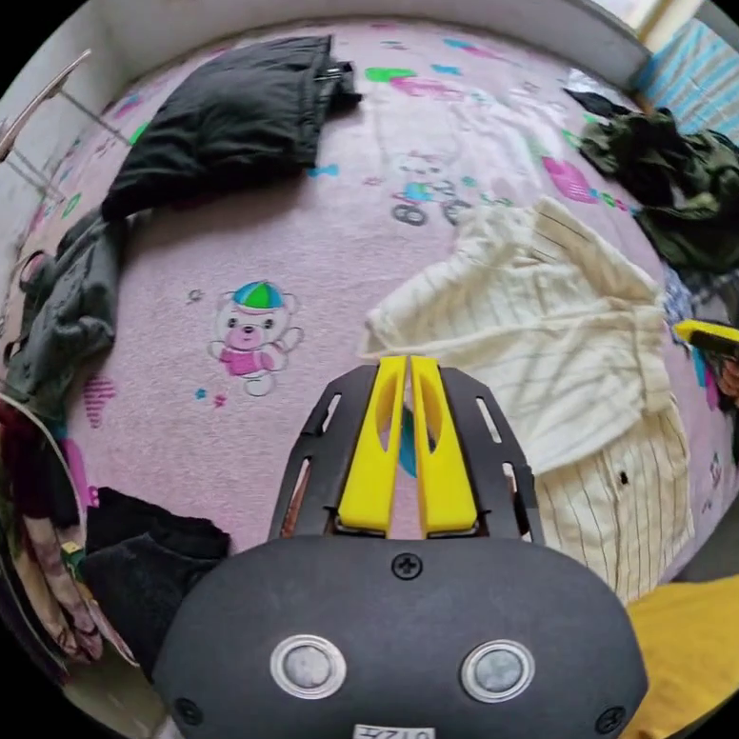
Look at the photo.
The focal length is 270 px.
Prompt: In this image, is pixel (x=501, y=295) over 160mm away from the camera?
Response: Yep.

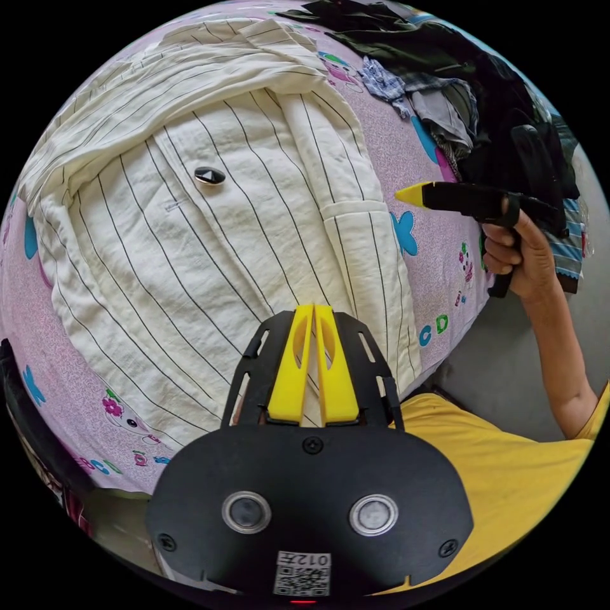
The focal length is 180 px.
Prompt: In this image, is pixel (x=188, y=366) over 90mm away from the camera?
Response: Yep.

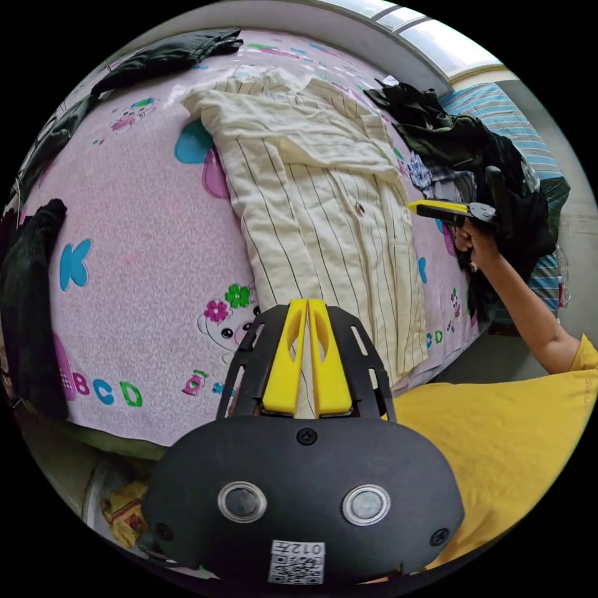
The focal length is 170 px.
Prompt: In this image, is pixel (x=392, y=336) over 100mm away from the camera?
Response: Yep.

